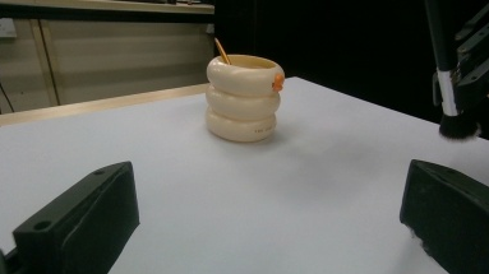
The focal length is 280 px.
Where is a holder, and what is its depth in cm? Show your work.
Position in the image: (245, 97)
Opposite edges: (205, 92), (278, 104)
Apparent size = √((278 - 205)² + (104 - 92)²) = 74 px
Real size ≈ 9.7 cm
Distance = focal length · real size / apparent size = 280 · 9.7 / 74 = 36.7 cm
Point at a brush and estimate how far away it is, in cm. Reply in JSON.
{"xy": [447, 70], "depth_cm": 18.8}
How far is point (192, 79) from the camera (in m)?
1.88
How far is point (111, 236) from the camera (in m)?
0.07
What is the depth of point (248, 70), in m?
0.33
